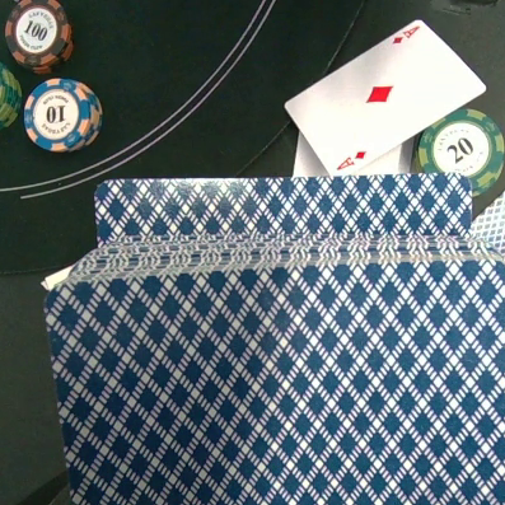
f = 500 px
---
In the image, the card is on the right.
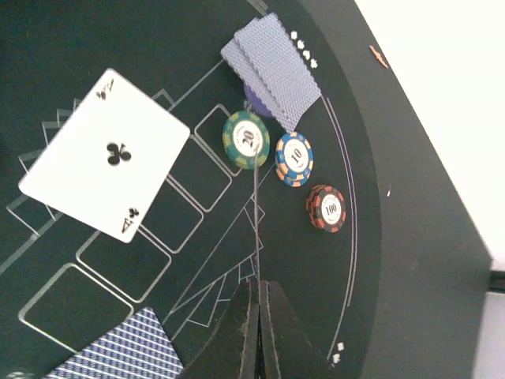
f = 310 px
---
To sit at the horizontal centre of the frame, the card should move right.
